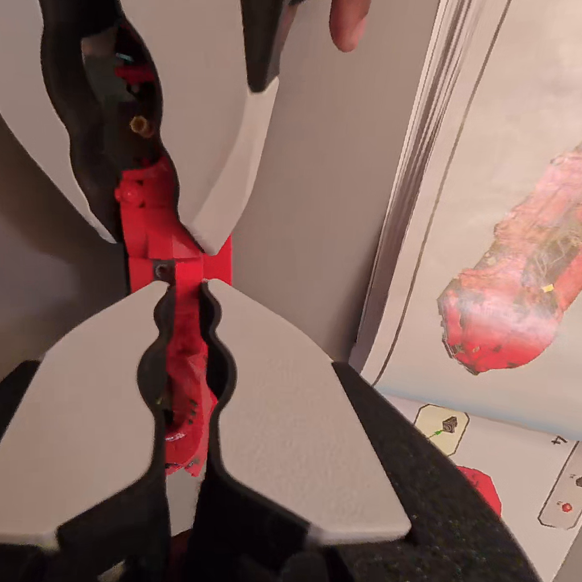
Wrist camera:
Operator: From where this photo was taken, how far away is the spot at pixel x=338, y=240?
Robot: It's 21.0 centimetres away.
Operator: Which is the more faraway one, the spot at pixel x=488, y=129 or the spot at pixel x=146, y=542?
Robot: Farther: the spot at pixel x=488, y=129
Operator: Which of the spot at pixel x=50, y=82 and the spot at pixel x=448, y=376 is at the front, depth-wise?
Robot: The nearer one is the spot at pixel x=50, y=82.
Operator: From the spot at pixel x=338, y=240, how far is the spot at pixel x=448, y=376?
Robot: roughly 7.2 centimetres
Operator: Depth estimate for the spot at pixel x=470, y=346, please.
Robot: Around 20.2 centimetres.
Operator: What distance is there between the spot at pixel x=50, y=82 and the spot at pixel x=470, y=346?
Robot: Around 17.6 centimetres.
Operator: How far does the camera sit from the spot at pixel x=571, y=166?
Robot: 20.6 centimetres or so.
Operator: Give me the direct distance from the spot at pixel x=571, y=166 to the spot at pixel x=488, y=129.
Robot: Close to 3.4 centimetres.
